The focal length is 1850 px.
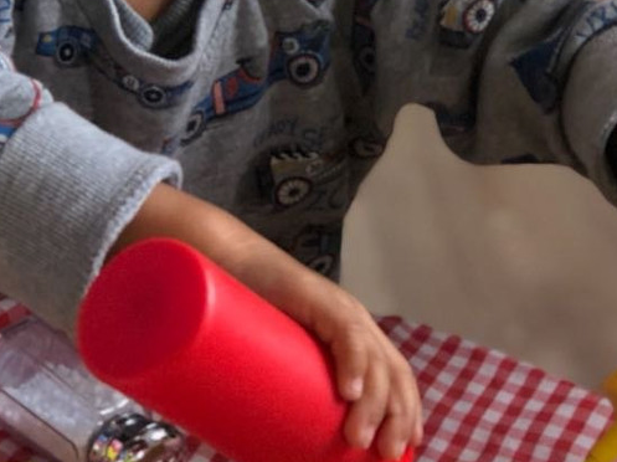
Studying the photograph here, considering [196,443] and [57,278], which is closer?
[57,278]

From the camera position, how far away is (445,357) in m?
0.84

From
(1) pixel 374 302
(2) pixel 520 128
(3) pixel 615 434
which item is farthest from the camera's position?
(1) pixel 374 302

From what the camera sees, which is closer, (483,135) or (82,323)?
(82,323)

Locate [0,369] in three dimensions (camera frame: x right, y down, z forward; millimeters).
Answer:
(-127, 57, 773)

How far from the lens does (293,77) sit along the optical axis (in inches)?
35.8

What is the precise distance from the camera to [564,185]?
2.07 metres

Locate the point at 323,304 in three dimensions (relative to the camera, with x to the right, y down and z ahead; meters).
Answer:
(0.00, 0.02, 0.61)

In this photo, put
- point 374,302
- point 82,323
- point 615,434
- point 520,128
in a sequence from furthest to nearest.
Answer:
point 374,302
point 520,128
point 615,434
point 82,323

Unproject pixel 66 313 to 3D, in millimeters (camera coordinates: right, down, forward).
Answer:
(-81, 28, 624)

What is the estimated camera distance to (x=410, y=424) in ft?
2.05

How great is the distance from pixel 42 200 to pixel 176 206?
0.04m

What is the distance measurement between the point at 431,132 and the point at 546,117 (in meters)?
1.30

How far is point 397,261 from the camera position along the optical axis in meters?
1.93

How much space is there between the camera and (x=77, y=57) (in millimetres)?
843

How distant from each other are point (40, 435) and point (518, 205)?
1.33 m

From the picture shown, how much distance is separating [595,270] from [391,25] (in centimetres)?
108

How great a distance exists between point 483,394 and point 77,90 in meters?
0.23

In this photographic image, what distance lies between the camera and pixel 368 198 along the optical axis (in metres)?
2.02

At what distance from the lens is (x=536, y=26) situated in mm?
849

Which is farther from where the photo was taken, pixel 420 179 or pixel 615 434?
pixel 420 179

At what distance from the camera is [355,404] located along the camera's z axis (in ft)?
2.00

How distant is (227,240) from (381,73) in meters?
0.30
